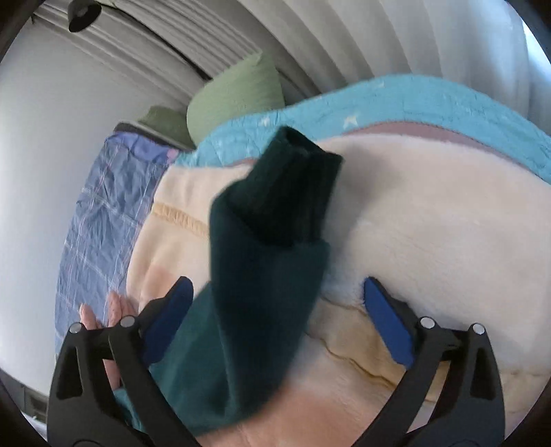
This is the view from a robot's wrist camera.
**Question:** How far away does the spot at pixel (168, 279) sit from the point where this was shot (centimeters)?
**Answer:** ~43.1cm

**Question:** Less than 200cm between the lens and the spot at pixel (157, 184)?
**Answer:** yep

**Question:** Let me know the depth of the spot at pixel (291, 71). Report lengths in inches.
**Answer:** ~22.8in

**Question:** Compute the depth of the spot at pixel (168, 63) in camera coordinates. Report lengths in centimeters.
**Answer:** ~67.1cm

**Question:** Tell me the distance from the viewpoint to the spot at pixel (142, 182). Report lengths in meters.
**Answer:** ~0.787m

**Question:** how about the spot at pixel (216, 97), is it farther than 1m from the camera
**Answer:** nope

